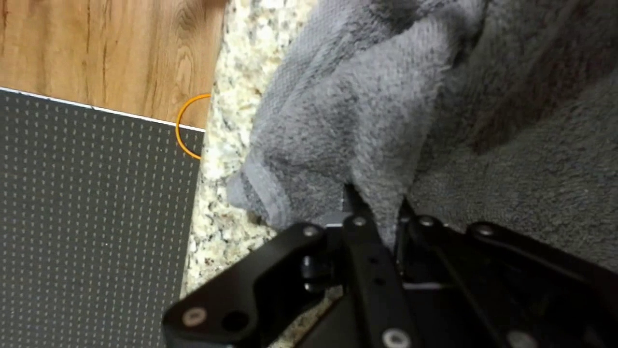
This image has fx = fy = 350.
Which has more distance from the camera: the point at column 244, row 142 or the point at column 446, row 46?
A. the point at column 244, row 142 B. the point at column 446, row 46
A.
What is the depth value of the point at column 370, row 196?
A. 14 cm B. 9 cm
A.
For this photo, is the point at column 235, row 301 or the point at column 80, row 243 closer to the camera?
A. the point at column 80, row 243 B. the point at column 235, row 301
B.
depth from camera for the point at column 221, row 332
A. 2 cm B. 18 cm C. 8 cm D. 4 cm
C.
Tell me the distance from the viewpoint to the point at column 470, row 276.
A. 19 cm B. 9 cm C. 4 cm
B.
